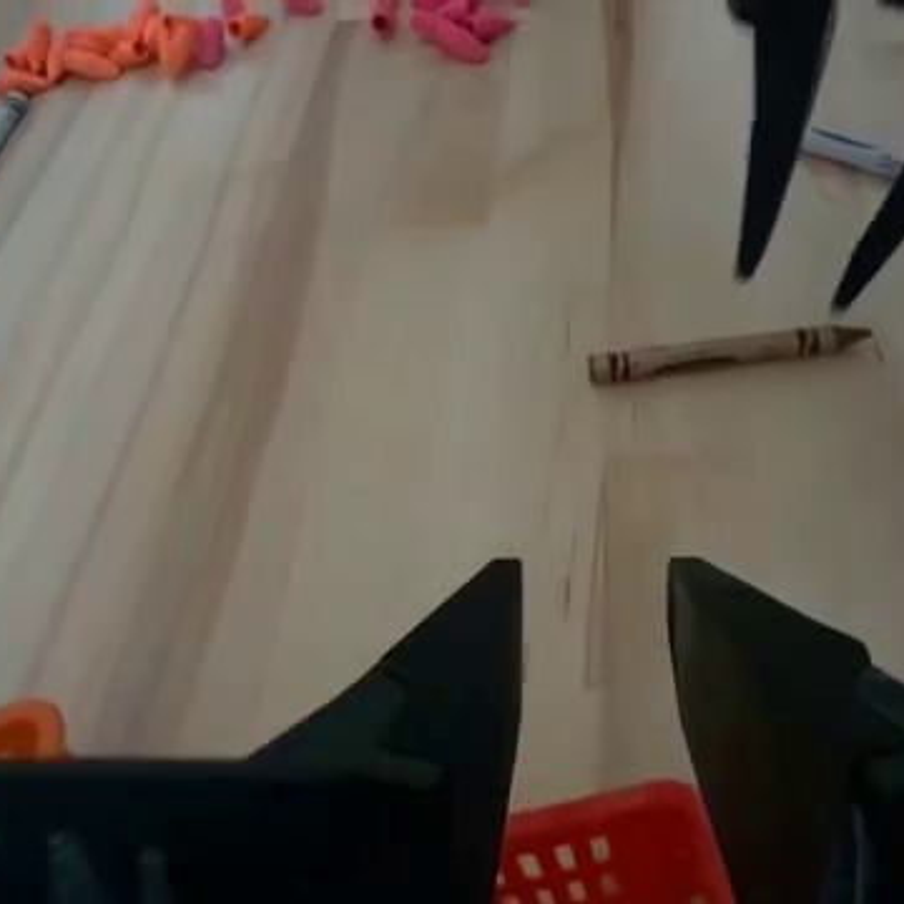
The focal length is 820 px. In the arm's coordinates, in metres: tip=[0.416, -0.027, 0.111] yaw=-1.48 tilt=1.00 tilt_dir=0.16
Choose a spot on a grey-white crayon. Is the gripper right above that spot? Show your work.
Grey-white crayon: at (8, 114)
Spot straight below the gripper: (629, 809)
Error right in the image ≈ -0.272 m
Error up in the image ≈ 0.312 m
Image right, in the arm's axes = (cos(yaw), sin(yaw)) = (cos(-1.48), sin(-1.48)) = (0.091, -0.996)
Image up, in the arm's axes = (-sin(yaw), cos(yaw)) = (0.996, 0.091)
Move = error right * image right + error up * image up = -0.272 * (0.091, -0.996) + 0.312 * (0.996, 0.091) = (0.286, 0.299) m
Goal = tip + move = (0.416, -0.027) + (0.286, 0.299) = (0.702, 0.272) m
Length of the move = sqrt(0.286^2 + 0.299^2) = 0.414 m
Lined up (within 0.02 m)? 0.414 >= 0.02, so no
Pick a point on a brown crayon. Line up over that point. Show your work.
Brown crayon: at (799, 342)
Spot straight below the gripper: (629, 809)
Error right in the image ≈ 0.066 m
Error up in the image ≈ 0.140 m
Image right, in the arm's axes = (cos(yaw), sin(yaw)) = (cos(-1.48), sin(-1.48)) = (0.091, -0.996)
Image up, in the arm's axes = (-sin(yaw), cos(yaw)) = (0.996, 0.091)
Move = error right * image right + error up * image up = 0.066 * (0.091, -0.996) + 0.140 * (0.996, 0.091) = (0.145, -0.053) m
Goal = tip + move = (0.416, -0.027) + (0.145, -0.053) = (0.561, -0.080) m
Length of the move = sqrt(0.145^2 + (-0.053)^2) = 0.154 m
Already lined up (within 0.02 m)? 0.154 >= 0.02, so no
